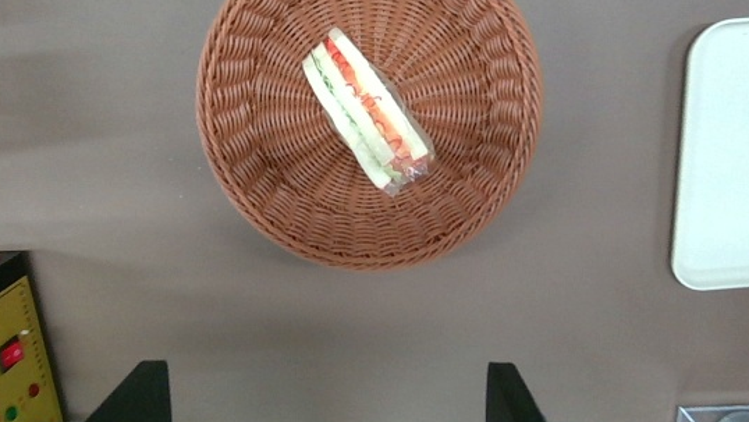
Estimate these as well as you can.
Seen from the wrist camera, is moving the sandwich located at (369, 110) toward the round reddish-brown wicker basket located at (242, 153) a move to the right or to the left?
left
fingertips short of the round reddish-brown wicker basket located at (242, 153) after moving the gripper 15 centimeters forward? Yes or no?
yes
